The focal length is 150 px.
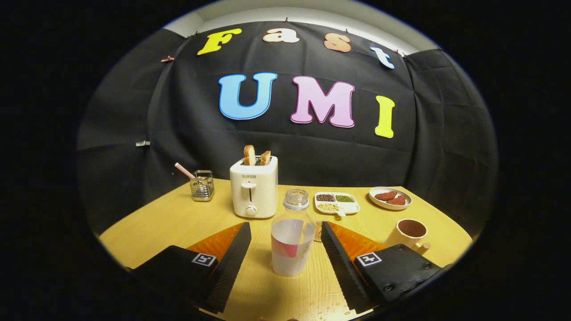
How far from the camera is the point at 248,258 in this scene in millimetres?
212

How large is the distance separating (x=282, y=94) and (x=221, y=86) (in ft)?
1.10

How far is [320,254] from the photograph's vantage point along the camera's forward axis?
0.23 metres

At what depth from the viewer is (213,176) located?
692 mm

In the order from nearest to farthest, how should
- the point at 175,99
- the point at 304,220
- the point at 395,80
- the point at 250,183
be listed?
the point at 304,220 → the point at 250,183 → the point at 175,99 → the point at 395,80

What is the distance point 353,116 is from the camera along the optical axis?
0.70 meters

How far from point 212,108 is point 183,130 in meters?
0.22

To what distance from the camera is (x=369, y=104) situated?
2.264ft

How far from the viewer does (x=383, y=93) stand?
682 millimetres

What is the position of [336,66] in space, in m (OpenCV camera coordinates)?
(0.271, -0.666, 0.625)

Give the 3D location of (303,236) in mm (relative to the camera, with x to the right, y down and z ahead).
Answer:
(15, 90, 147)

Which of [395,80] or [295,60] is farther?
[395,80]

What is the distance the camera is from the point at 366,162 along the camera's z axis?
2.505 ft

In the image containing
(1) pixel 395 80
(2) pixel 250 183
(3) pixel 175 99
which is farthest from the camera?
(1) pixel 395 80

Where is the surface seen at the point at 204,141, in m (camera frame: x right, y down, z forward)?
(-0.432, -0.142, 0.642)

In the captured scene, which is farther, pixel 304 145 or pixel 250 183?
pixel 304 145

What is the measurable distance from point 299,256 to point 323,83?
82.0 centimetres

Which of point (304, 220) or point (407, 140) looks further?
point (407, 140)

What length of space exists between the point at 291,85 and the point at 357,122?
41.4 centimetres

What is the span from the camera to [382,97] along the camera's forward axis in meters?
0.69

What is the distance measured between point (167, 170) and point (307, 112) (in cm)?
87.1

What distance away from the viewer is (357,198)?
538 millimetres

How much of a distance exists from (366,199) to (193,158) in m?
0.86
